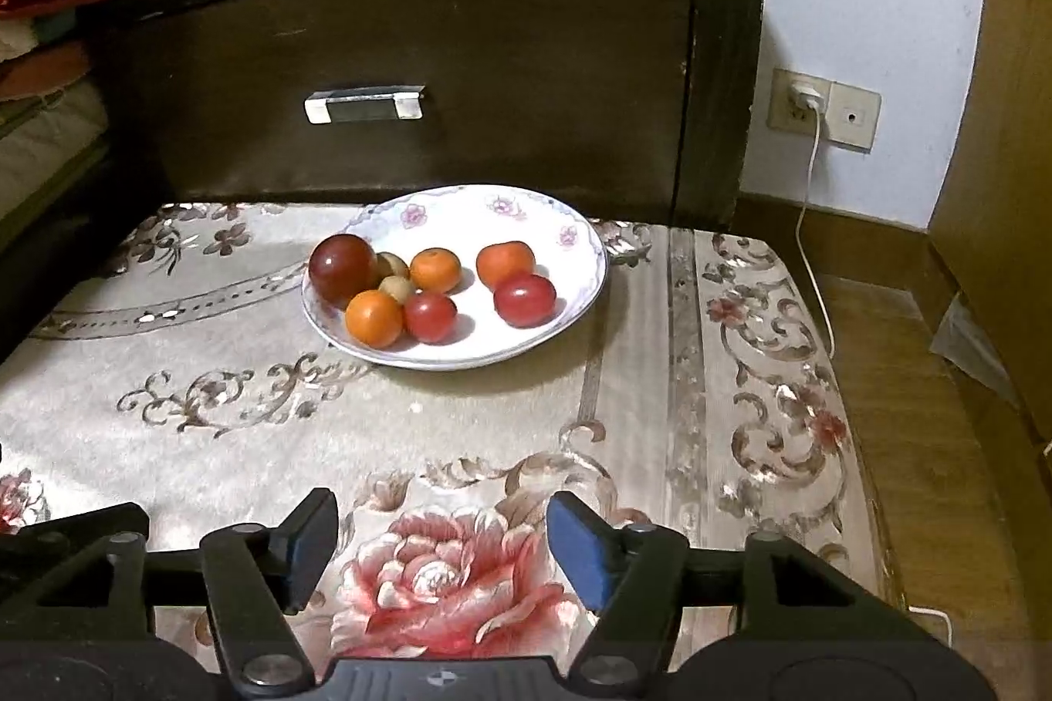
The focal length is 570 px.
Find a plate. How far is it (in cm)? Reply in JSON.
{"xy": [586, 272], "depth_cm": 31.6}
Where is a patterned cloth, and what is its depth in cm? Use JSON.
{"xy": [258, 392], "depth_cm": 31.7}
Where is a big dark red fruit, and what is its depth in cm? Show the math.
Location: (344, 266)
Edge pixels: (314, 288), (372, 248)
Span in the image = √((372 - 314)² + (288 - 248)²) = 70 px
Real span ≈ 4.0 cm
Distance from the camera = focal length × real span / span in the image = 570 × 4.0 / 70 = 32.6 cm
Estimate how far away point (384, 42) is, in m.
0.348
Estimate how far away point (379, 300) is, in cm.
30.3
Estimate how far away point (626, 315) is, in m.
0.325
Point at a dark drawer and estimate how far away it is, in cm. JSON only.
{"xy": [412, 52], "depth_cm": 35.1}
